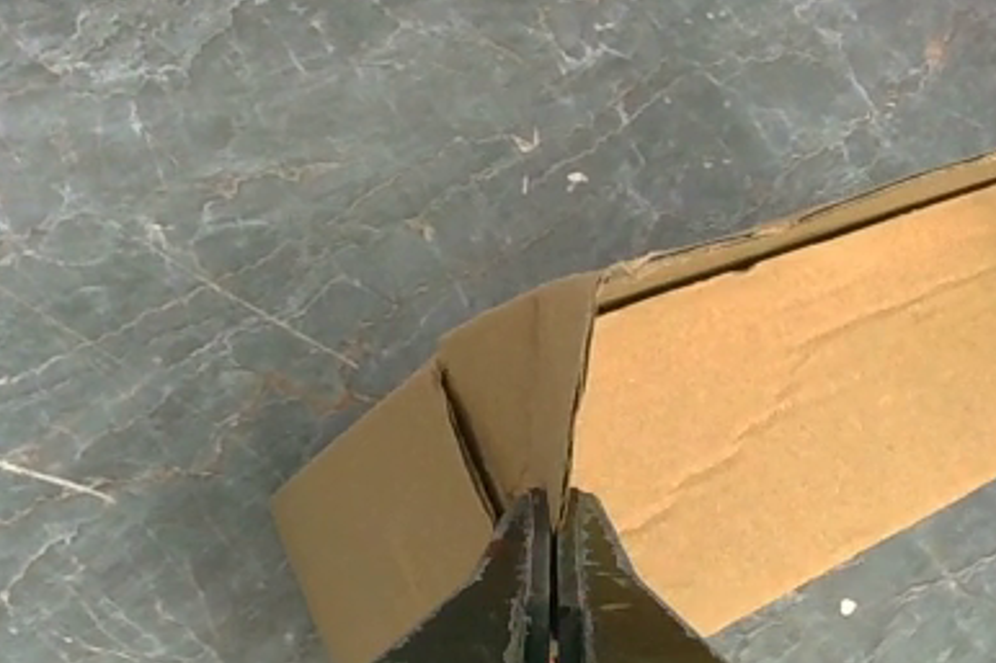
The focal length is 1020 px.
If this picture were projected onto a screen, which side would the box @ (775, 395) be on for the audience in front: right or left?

Right.

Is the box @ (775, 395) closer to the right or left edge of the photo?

Right.

